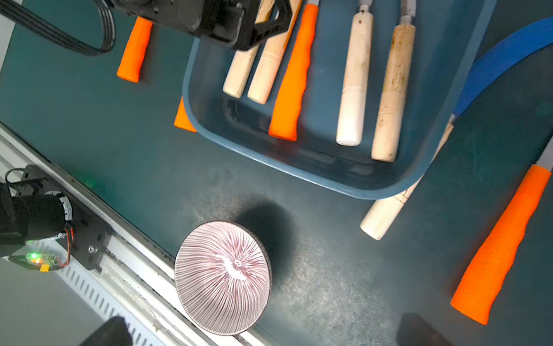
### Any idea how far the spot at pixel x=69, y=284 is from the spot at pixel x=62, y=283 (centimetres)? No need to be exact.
I get 2 cm.

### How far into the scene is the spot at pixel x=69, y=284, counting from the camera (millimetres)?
It's about 413 mm away.

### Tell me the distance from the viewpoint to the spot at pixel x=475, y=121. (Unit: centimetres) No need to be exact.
About 29 cm.

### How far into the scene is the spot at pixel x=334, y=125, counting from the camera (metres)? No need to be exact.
It's roughly 0.32 m from the lens.

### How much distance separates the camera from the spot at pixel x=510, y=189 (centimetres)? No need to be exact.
Looks like 29 cm.

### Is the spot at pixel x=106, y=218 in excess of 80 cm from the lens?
no

